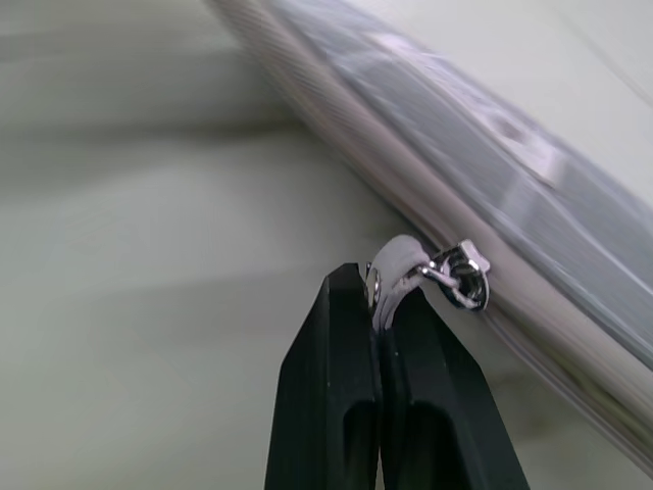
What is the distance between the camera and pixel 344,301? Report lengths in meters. 0.073 m.
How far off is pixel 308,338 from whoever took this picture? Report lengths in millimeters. 68 mm.
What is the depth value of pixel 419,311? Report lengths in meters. 0.071 m.
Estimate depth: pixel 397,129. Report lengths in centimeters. 8.9 cm.
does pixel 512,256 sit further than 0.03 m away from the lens Yep.
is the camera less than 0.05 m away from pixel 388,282 Nope.
